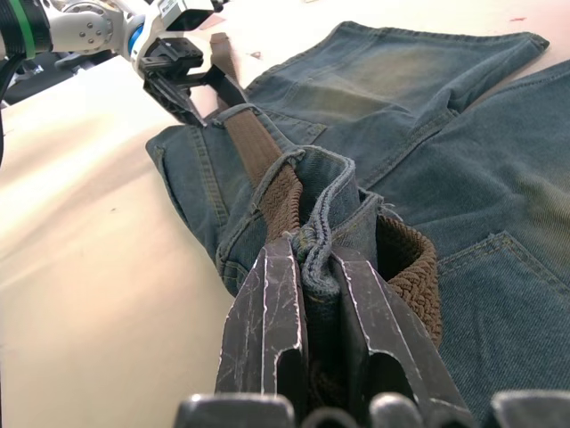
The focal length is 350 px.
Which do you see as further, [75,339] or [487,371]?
[75,339]

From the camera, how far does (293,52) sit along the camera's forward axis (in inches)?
19.54

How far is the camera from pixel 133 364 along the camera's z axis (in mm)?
213

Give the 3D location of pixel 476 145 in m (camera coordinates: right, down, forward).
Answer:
(0.141, -0.050, 0.258)

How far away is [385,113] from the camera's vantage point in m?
0.316

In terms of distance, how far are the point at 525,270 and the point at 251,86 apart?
0.357 metres

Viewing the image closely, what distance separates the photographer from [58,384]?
21.5cm

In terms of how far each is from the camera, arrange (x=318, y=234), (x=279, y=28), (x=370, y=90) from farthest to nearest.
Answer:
(x=279, y=28) → (x=370, y=90) → (x=318, y=234)

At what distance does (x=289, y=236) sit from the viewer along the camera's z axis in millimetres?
92

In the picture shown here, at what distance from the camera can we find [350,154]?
0.960 ft

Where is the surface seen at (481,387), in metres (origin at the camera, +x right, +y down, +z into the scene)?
(0.088, 0.078, 0.155)

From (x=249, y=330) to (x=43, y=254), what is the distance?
0.330 meters

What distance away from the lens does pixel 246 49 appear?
0.550 m

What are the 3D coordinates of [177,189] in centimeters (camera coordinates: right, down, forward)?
(-8.7, -1.9, 27.8)

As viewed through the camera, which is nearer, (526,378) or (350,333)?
(350,333)

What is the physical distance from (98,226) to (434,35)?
16.87 inches

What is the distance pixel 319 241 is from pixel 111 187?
1.098 ft

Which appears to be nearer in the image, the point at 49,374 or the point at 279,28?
the point at 49,374

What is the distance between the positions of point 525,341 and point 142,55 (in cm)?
37.9

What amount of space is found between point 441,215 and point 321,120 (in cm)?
16.3

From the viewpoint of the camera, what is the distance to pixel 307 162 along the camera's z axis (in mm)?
161

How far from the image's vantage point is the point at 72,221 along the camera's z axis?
13.22 inches

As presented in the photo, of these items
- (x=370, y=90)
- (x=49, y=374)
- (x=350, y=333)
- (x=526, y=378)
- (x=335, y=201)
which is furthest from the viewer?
(x=370, y=90)
